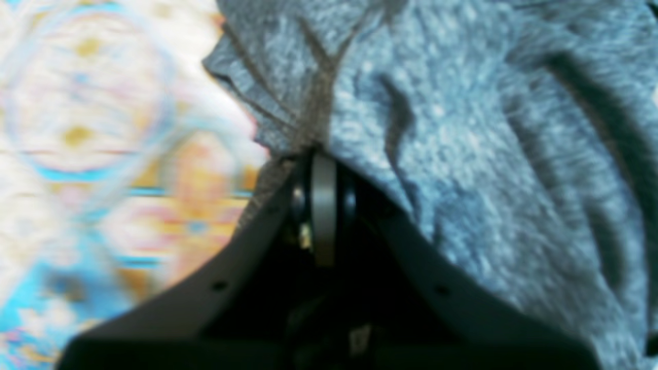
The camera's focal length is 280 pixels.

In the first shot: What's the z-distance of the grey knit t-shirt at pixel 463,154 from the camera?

0.120m

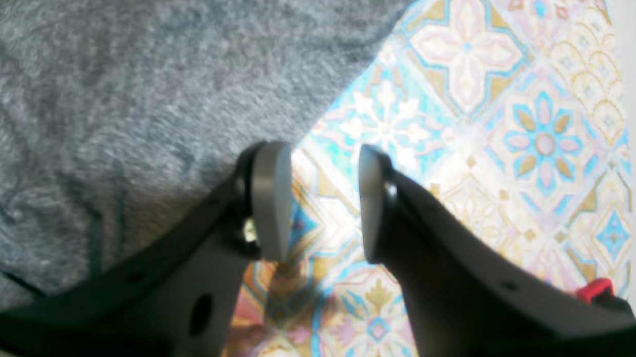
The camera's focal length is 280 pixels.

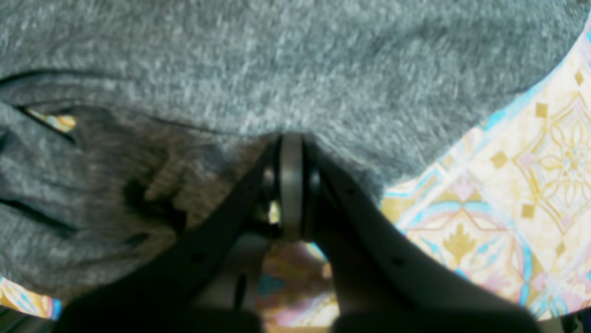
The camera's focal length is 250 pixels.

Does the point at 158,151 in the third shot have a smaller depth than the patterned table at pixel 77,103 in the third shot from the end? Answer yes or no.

yes

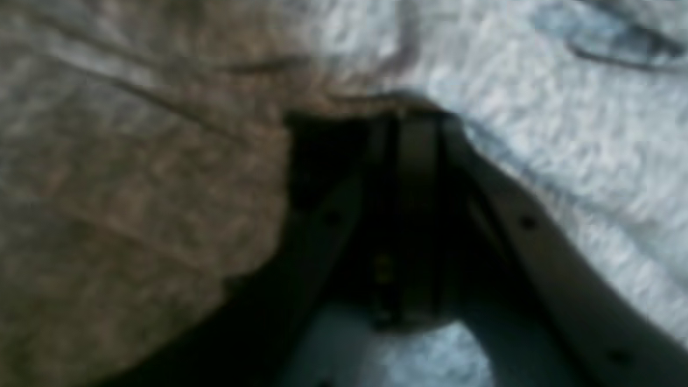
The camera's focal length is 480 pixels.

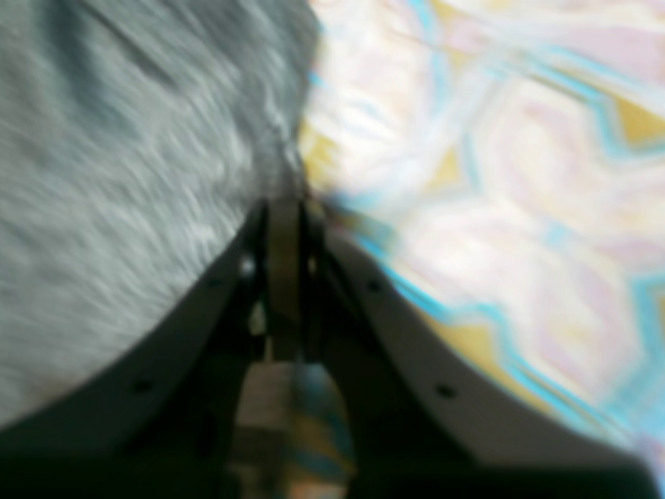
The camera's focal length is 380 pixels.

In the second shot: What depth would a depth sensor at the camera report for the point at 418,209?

0.076m

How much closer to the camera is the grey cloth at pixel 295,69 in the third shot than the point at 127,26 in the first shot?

0.026m

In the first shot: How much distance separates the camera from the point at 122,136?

0.134m

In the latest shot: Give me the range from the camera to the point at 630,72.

0.107m

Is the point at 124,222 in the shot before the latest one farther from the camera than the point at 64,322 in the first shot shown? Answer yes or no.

no

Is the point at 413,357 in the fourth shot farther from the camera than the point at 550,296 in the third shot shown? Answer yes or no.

no

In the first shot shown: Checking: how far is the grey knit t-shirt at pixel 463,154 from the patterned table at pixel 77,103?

0.181m

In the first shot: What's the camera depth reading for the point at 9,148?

0.132m

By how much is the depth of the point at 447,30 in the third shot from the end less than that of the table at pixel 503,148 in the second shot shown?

0.082m

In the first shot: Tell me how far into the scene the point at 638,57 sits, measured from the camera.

0.125m

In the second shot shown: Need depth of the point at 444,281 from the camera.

0.064m

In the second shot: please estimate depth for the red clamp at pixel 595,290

0.193m

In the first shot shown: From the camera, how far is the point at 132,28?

0.136m

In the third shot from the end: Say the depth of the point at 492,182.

0.127m

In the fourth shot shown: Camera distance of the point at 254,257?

0.102m

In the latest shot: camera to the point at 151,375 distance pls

0.057m

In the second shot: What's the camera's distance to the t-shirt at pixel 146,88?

0.160m

